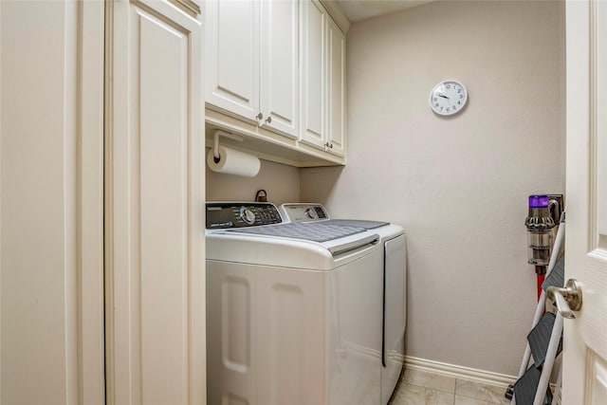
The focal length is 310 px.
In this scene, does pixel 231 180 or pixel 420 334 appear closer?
pixel 231 180

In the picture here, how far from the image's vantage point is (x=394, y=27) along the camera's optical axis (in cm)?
213

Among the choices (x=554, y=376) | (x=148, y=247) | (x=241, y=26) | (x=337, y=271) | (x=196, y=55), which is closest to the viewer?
(x=148, y=247)

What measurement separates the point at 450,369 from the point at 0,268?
2.29m

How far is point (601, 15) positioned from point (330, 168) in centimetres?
184

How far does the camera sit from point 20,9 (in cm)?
49

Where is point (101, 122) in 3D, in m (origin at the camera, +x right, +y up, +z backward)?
(-0.41, 0.16, -0.62)

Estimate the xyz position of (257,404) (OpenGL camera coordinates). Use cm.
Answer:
(-16, -70, -106)

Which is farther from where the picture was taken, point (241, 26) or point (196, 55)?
point (241, 26)

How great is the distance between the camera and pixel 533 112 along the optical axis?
1789 mm

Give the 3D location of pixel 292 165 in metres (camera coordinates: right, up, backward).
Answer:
(-0.08, 0.28, -2.31)

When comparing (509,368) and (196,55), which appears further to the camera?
(509,368)

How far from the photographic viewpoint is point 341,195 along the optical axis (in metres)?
2.31

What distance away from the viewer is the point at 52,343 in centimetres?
54

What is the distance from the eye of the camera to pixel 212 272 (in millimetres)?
1139

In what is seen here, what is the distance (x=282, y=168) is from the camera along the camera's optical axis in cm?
224

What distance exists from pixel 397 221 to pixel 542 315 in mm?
911

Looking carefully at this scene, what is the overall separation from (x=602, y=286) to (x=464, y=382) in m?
1.77

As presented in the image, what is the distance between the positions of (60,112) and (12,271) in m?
0.28

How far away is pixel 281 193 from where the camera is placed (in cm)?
221

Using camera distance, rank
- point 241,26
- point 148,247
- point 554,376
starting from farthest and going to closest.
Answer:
point 554,376 → point 241,26 → point 148,247

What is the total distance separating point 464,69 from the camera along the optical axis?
1.94m

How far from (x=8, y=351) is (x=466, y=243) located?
2.10 metres
